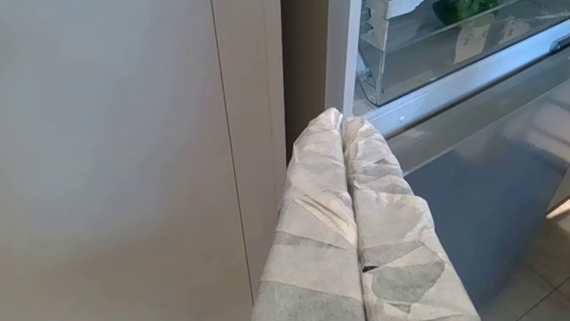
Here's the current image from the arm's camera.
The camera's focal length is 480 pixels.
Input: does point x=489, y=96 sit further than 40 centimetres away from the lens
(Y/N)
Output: Y
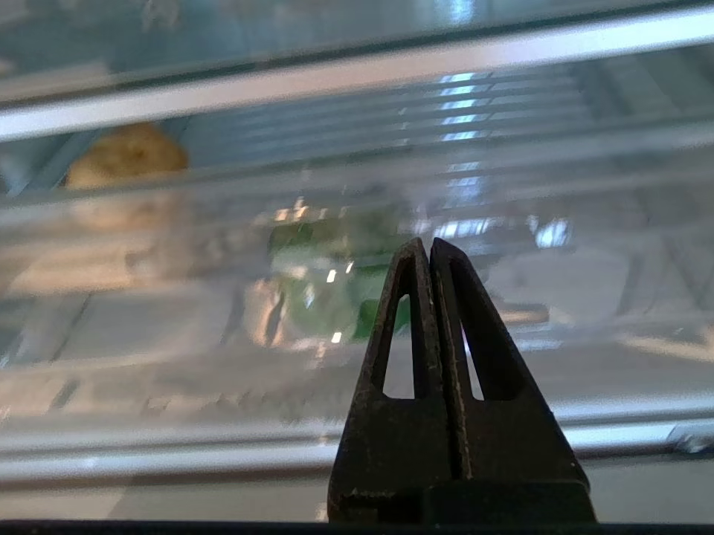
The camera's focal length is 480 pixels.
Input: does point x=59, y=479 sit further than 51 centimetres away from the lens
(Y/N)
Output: N
